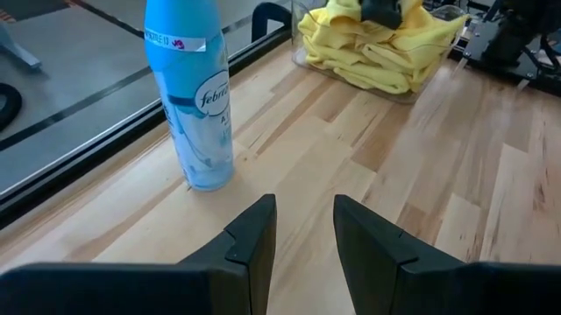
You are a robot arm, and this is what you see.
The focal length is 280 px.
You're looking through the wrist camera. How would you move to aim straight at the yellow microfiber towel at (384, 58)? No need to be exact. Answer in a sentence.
The in-plane displacement between the gripper axis and the yellow microfiber towel at (384, 58) amounts to 14 centimetres right and 5 centimetres up.

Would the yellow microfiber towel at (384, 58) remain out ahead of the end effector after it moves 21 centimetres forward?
yes

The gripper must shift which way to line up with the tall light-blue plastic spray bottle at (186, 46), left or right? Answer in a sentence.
In the photo, the tall light-blue plastic spray bottle at (186, 46) is found to the left of the gripper.

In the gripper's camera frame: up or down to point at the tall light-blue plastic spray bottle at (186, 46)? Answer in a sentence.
For the jaws to point directly at the tall light-blue plastic spray bottle at (186, 46), the camera frame direction is up.

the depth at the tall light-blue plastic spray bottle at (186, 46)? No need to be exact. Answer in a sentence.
The tall light-blue plastic spray bottle at (186, 46) appears at a camera distance of 19 centimetres.

